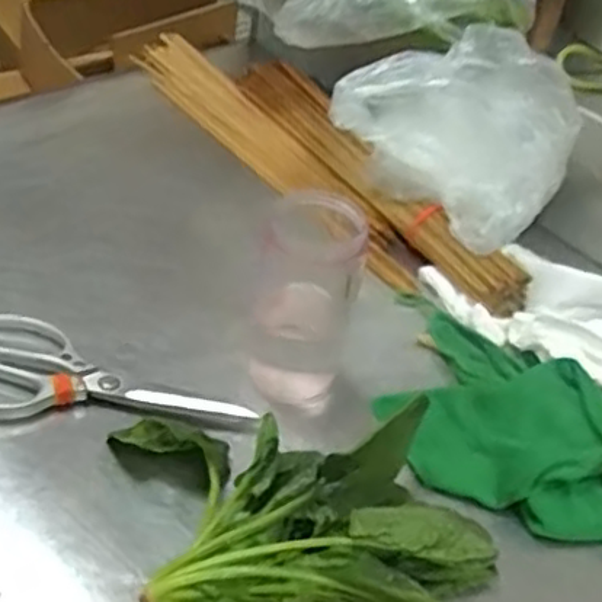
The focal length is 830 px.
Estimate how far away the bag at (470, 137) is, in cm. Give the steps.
Endpoints: (345, 75), (527, 228)
Real size ≈ 19.0 cm
Size in pixels = sqrt((527 - 345)^2 + (228 - 75)^2) = 238 px
Distance = focal length * real size / size in pixels = 830 * 19.0 / 238 = 66.3 cm
